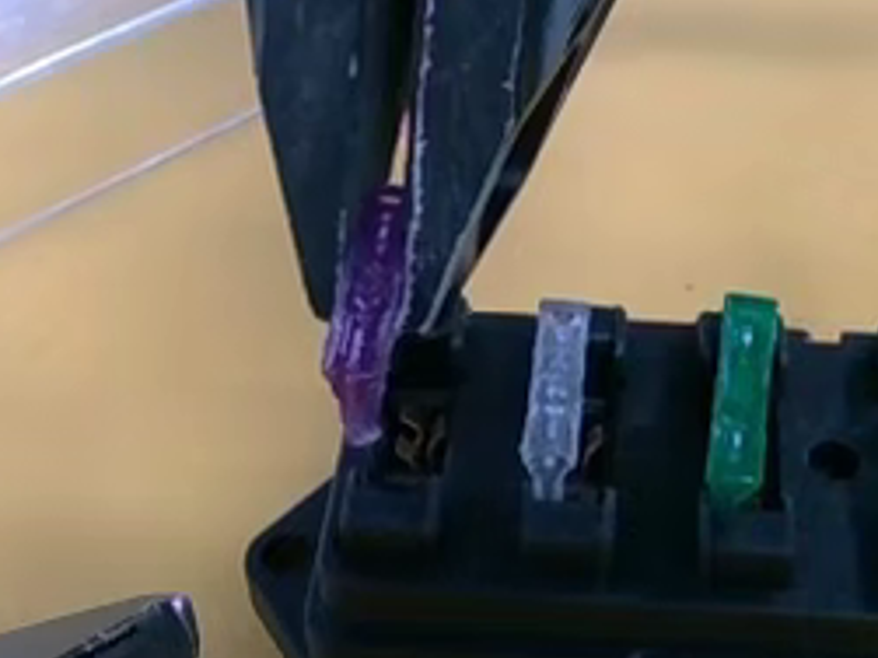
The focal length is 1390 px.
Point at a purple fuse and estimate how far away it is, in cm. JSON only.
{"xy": [376, 288], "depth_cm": 11.2}
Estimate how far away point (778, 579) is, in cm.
11.9
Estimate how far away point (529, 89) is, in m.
0.104
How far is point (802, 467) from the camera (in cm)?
12.6
